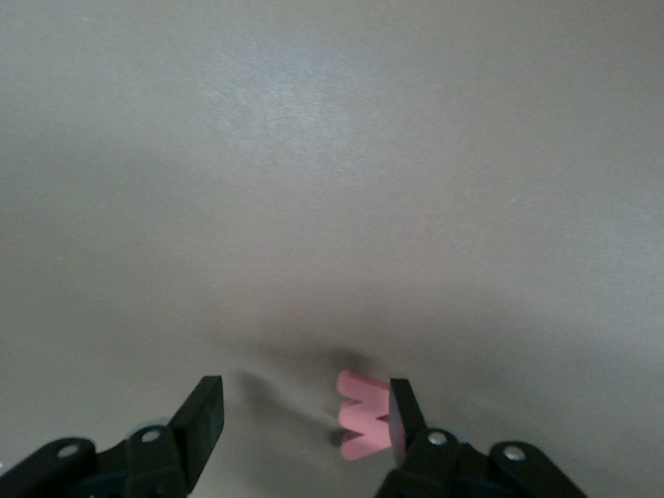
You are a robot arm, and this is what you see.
From this vantage point, how far off is point x=497, y=460? Round it.

4 inches

Find the distance between point x=410, y=147 and the camera. Round it.

7 inches

How far from the camera would you say point x=639, y=370 is? Round it.

6 inches

